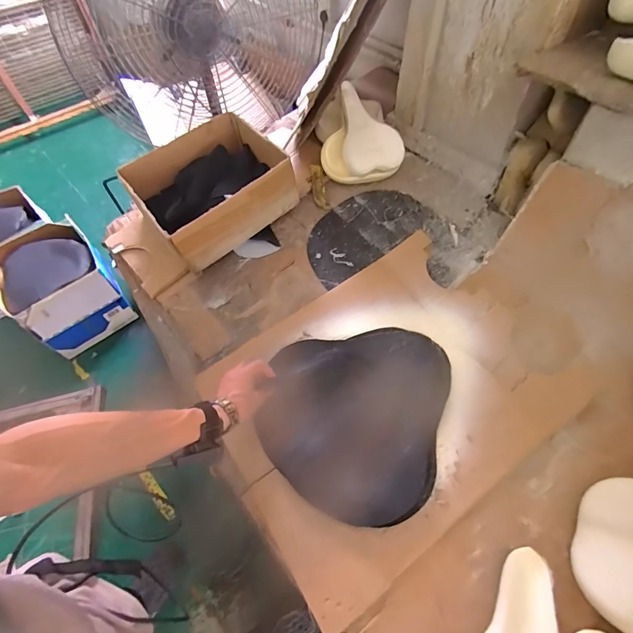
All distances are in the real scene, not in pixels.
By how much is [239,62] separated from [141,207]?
61.9 centimetres

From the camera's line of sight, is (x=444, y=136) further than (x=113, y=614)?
Yes

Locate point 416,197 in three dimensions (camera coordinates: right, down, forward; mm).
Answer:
(263, -314, 976)

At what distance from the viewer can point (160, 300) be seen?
0.872 m

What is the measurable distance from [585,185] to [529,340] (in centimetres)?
31.1

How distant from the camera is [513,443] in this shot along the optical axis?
25.53 inches

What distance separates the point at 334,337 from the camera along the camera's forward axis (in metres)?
0.780

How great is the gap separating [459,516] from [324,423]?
260 millimetres

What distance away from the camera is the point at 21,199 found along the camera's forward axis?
1.852 meters

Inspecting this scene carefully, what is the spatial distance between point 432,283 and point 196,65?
35.91 inches

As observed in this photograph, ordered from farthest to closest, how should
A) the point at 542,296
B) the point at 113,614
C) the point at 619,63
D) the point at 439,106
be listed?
the point at 439,106, the point at 542,296, the point at 619,63, the point at 113,614

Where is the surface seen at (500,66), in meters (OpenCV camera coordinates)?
(0.397, -0.538, 0.786)

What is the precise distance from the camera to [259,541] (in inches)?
50.80

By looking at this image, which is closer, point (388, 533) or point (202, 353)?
point (388, 533)

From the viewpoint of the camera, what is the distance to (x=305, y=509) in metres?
0.622

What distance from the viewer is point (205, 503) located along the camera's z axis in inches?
54.07

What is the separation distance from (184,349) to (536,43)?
0.955 metres

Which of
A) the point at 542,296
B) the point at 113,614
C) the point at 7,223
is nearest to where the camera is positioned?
the point at 113,614

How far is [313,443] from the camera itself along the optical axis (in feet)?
2.197

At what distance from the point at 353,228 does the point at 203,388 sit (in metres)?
0.509

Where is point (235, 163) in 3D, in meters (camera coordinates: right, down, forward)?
(-0.213, -0.400, 0.982)

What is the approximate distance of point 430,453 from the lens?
2.123 ft

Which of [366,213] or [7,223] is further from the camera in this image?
[7,223]
